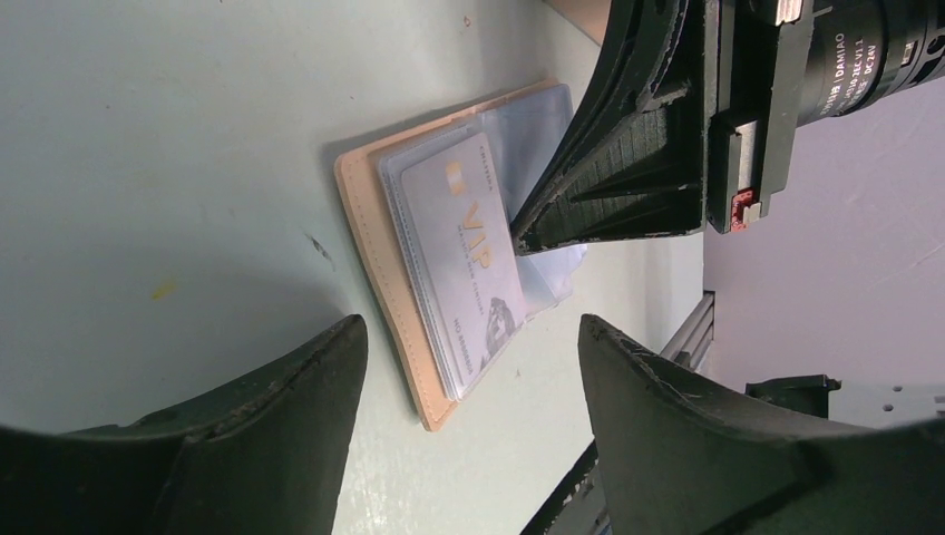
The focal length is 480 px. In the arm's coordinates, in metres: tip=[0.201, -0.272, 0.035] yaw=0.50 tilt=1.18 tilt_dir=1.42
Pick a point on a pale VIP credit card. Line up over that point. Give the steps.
Pale VIP credit card: pixel (450, 188)
Going straight down, the gripper lands at: (405, 319)
Gap right in the picture ≈ 0.020 m
Gap up in the picture ≈ 0.046 m
Picture right, in the arm's axes = (cos(yaw), sin(yaw)) = (cos(0.50), sin(0.50)) = (0.878, 0.479)
Picture up, in the arm's axes = (-sin(yaw), cos(yaw)) = (-0.479, 0.878)
Move = gap right × picture right + gap up × picture up = 0.020 × (0.878, 0.479) + 0.046 × (-0.479, 0.878) = (-0.004, 0.050) m
Goal = tip + move = (0.201, -0.272) + (-0.004, 0.050) = (0.197, -0.222) m
Distance to move = √((-0.004)² + 0.050²) = 0.050 m
Already lined up (within 0.02 m)? 0.050 ≥ 0.02, so no
